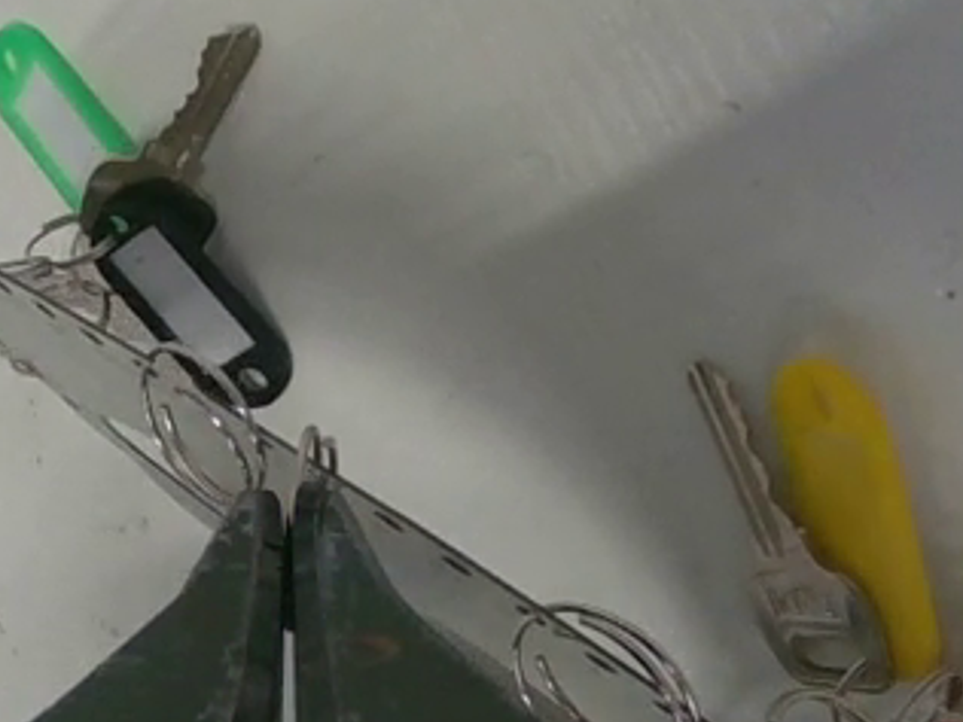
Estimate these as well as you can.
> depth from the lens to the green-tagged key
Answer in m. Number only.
0.260
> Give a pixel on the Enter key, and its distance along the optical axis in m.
not in the image
